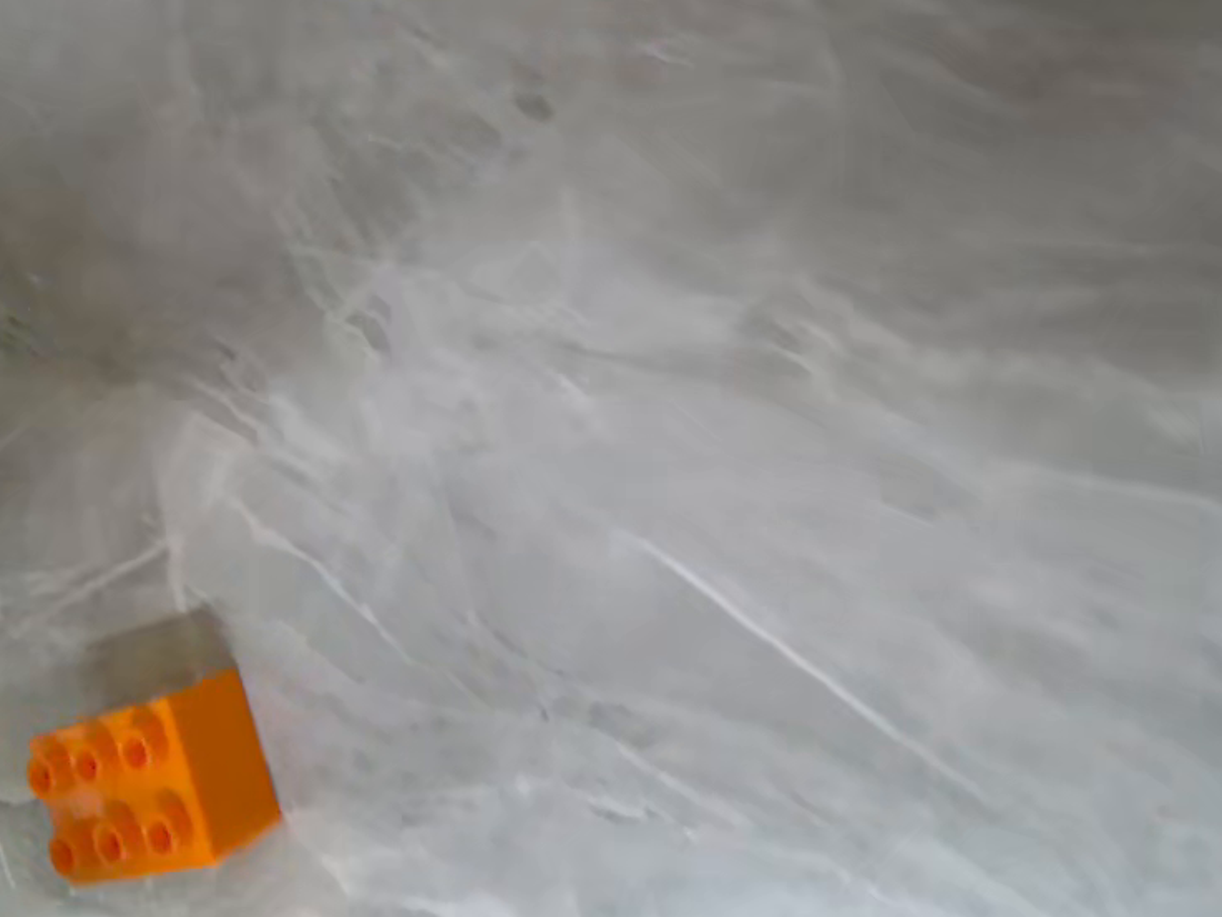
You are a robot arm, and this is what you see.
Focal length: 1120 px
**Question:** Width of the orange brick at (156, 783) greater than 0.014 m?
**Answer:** Yes

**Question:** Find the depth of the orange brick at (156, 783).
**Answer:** I'd estimate 22.5 cm.

